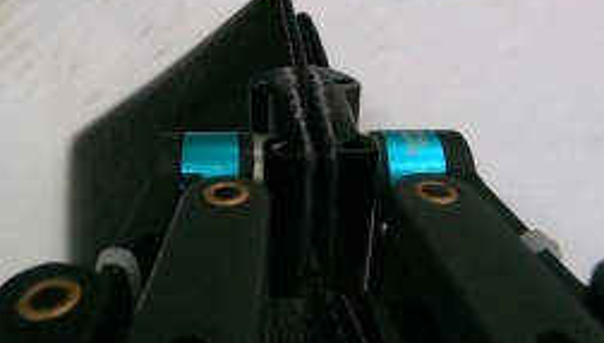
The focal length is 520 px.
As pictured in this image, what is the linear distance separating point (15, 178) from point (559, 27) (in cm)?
20.6

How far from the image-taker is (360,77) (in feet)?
0.63

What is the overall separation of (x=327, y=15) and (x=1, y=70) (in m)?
0.13

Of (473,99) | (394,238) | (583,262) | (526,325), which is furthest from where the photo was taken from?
(473,99)

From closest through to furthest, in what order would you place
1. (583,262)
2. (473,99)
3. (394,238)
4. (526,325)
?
1. (526,325)
2. (394,238)
3. (583,262)
4. (473,99)

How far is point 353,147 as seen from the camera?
93mm

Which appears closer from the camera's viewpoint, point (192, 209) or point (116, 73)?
point (192, 209)

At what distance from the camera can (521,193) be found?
168mm

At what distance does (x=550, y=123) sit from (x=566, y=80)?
0.02 meters

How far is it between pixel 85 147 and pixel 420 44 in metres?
0.13

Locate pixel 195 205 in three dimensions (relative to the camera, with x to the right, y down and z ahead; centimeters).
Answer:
(-1.6, 0.5, 7.5)

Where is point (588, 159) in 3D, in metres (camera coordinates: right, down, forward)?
(0.090, -0.004, 0.173)

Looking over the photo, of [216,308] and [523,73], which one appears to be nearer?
[216,308]

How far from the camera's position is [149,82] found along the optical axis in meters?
0.19

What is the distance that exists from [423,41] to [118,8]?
126 mm

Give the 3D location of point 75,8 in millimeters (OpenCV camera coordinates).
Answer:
(-98, -71, 214)

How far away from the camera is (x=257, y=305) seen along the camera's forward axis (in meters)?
0.06

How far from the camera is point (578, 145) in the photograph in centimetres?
17.6

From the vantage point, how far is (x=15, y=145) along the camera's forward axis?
18.3 cm

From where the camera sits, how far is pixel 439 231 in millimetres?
71

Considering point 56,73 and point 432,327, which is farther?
point 56,73

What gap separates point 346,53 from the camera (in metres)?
0.20
